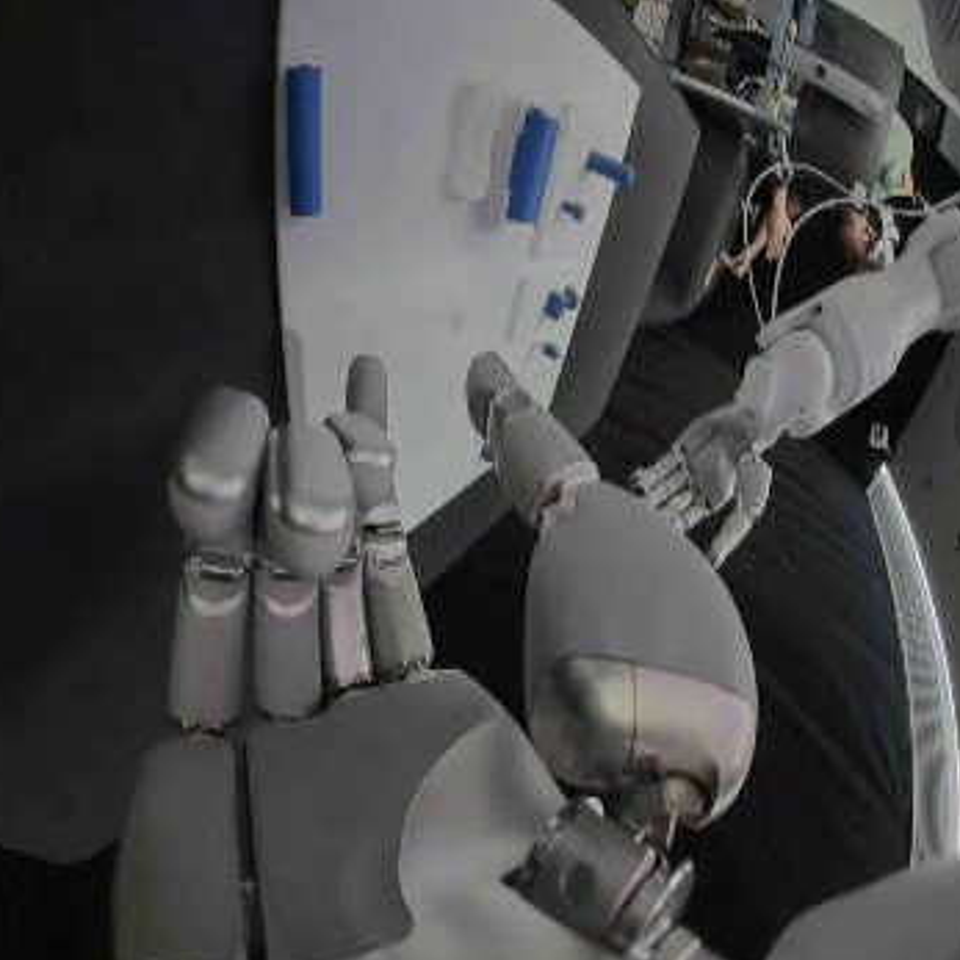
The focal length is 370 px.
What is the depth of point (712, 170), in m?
0.97
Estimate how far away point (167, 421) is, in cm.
15.2
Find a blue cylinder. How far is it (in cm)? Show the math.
Position in the image: (535, 145)
Edge pixels: (520, 219), (541, 113)
Apparent size = √((541 - 520)² + (219 - 113)²) = 108 px
Real size ≈ 5.6 cm
Depth = focal length · real size / apparent size = 370 · 5.6 / 108 = 19.2 cm
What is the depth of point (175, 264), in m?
0.12
